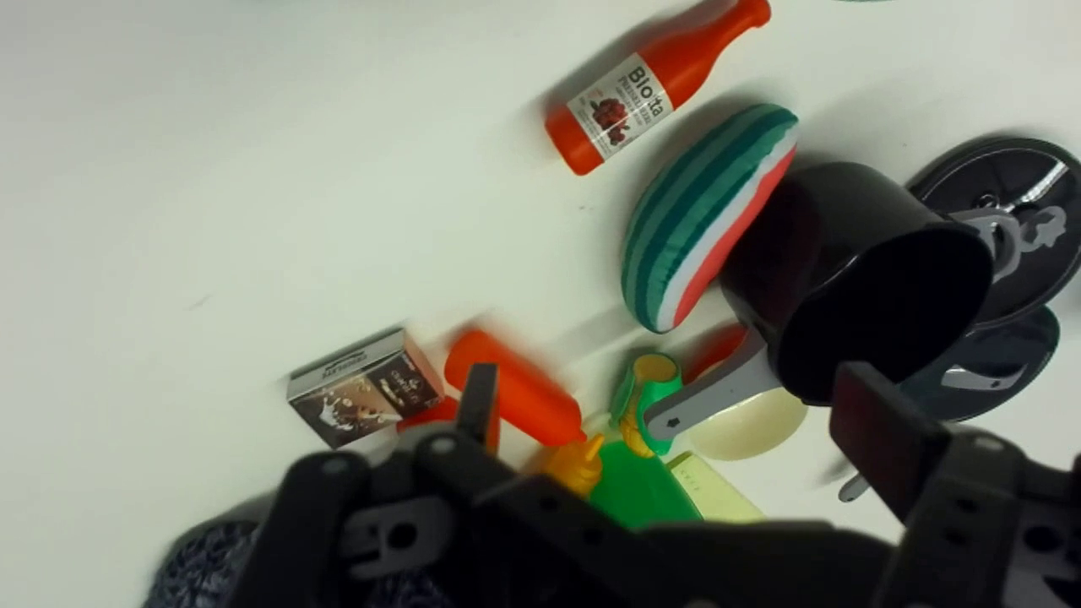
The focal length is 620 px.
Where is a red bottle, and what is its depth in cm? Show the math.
Pixel: (654, 81)
Edge pixels: (642, 48), (682, 103)
Size in pixels = sqrt((682 - 642)^2 + (103 - 48)^2) = 68 px
True size: about 3.0 cm
Distance from the camera = focal length * true size / size in pixels = 620 * 3.0 / 68 = 27.4 cm
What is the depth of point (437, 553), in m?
0.117
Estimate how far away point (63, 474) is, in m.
0.380
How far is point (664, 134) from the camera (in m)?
0.317
